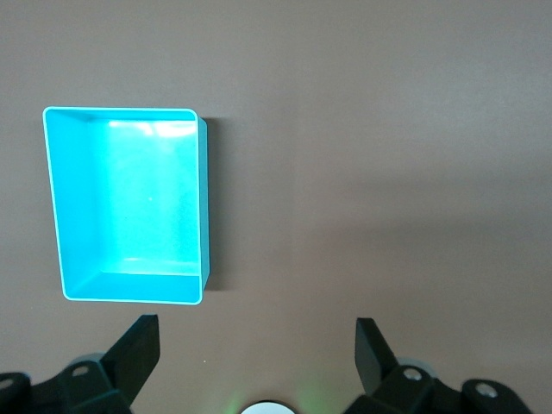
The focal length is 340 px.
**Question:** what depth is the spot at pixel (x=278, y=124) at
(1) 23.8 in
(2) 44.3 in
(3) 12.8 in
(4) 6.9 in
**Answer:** (1) 23.8 in

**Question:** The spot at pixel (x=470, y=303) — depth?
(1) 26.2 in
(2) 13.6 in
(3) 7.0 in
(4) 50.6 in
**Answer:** (1) 26.2 in

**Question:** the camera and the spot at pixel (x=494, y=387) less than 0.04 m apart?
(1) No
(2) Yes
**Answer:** (1) No

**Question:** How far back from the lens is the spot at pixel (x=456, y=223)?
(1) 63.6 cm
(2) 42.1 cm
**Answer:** (1) 63.6 cm

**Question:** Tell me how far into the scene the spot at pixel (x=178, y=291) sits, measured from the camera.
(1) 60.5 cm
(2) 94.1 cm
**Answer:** (1) 60.5 cm

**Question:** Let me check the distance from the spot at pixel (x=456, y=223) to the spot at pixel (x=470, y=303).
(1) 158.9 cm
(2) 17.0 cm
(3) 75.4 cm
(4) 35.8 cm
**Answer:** (2) 17.0 cm

